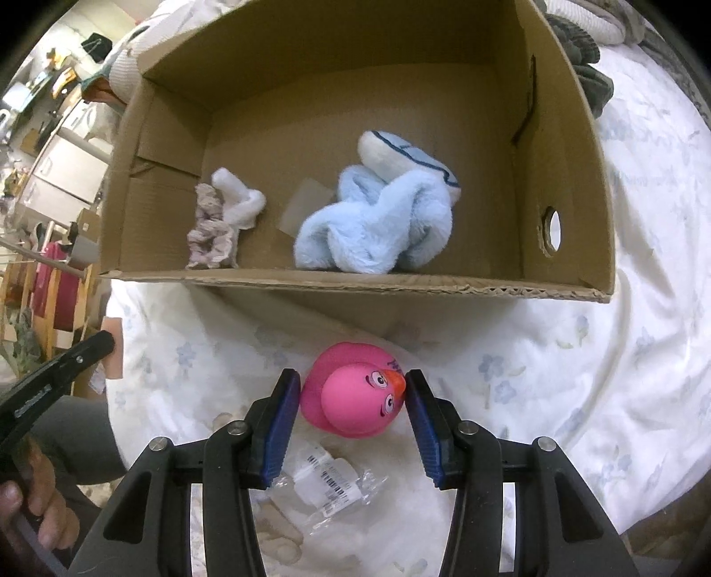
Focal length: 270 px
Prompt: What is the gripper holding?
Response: A pink rubber duck.

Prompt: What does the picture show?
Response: A gripper is over a floral white sheet with a pink rubber duck between its jaws, near an open cardboard box holding a few soft fabric items.

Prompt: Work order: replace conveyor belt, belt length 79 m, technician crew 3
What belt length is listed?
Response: The listed belt length is 79 m.

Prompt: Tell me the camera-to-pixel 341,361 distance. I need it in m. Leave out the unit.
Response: 0.120

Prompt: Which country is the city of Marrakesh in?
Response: Marrakesh is in Morocco.

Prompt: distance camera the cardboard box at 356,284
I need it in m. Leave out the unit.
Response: 0.080

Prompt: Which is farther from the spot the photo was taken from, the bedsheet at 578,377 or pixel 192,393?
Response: pixel 192,393

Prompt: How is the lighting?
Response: The scene is fairly evenly lit, with the corners of the image darkened.

